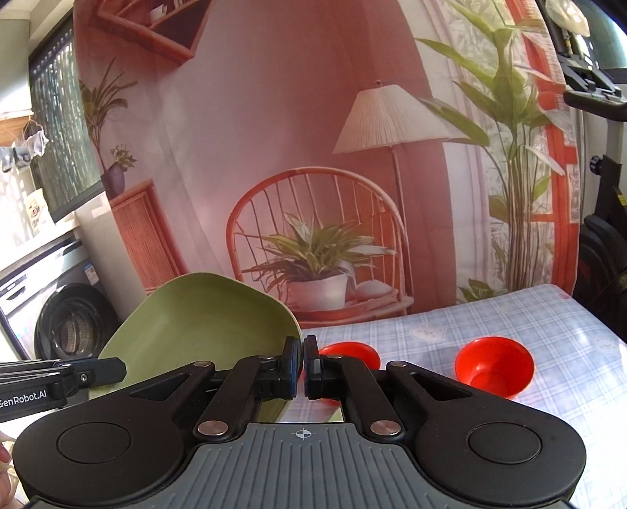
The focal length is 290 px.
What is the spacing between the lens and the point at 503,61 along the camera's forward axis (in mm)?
377

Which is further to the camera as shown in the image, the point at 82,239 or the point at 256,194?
the point at 82,239

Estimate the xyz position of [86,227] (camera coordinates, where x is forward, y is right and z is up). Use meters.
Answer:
(1.212, -1.105, 0.235)

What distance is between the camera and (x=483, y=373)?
354 mm

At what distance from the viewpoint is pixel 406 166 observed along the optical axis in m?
0.534

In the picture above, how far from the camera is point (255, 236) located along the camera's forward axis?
0.658 metres

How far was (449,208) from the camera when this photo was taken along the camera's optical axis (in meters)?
0.558

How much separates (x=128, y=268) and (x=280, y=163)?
1.082 metres

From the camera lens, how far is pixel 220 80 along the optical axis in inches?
20.01

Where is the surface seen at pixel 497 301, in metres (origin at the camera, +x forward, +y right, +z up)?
(0.495, 0.400, -0.058)

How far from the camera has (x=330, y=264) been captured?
0.659 m

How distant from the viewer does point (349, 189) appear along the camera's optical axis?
1.890 ft

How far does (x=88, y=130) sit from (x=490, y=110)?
1.011 meters

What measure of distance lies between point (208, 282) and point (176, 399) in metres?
0.136

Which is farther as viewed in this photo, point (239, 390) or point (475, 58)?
point (475, 58)

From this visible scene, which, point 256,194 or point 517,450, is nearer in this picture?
point 517,450

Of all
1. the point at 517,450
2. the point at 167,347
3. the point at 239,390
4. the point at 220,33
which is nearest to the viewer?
the point at 517,450

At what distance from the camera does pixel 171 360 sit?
17.9 centimetres

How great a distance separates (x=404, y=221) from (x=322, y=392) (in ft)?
1.834

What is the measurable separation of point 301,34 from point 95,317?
4.809 ft

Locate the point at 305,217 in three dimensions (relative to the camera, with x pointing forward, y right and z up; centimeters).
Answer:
(61.8, 1.0, 11.9)

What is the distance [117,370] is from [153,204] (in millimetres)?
604

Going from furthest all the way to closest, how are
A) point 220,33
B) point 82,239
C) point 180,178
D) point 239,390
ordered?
point 82,239, point 180,178, point 220,33, point 239,390
